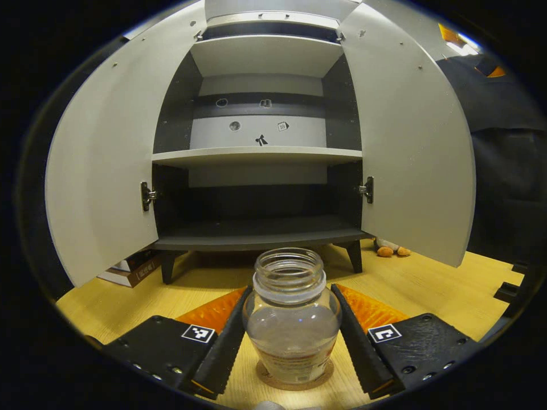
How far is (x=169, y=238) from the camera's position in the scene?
337mm

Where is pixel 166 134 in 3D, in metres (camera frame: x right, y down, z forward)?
(-0.261, -0.191, 0.351)

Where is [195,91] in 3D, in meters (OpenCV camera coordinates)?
(-0.283, -0.443, 0.472)

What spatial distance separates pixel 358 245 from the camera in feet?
1.169

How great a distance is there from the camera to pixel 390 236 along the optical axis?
25.4cm

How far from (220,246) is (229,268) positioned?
0.532ft

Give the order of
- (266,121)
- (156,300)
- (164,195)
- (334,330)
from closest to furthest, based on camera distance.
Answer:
1. (334,330)
2. (156,300)
3. (164,195)
4. (266,121)

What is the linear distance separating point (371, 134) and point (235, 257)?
1.661 ft

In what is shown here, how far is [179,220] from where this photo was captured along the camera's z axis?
451mm

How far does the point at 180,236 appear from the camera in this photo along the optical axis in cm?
35.8

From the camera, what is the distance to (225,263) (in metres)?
0.471

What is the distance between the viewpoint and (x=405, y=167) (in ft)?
0.708

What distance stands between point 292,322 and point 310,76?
2.563 feet

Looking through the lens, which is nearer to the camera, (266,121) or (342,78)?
(342,78)

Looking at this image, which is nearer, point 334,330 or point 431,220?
point 334,330

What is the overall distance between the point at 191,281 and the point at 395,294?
0.456 metres

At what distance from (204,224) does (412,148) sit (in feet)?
1.617

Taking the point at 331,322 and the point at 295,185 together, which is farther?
the point at 295,185

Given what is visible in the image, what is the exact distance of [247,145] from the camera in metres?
0.554

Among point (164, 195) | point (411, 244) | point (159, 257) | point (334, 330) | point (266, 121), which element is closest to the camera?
point (334, 330)

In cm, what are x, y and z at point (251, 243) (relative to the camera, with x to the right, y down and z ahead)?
(-4.1, 7.9, 32.4)

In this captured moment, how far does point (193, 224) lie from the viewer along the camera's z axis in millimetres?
464

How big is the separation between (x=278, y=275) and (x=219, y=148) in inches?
10.65
